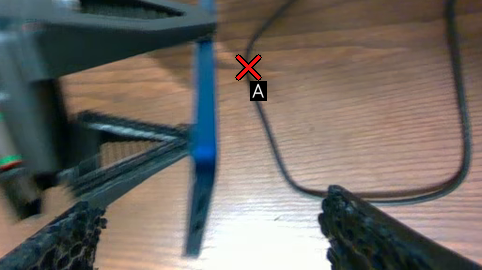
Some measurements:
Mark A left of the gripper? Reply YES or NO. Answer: NO
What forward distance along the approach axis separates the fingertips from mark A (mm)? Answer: approximately 211 mm
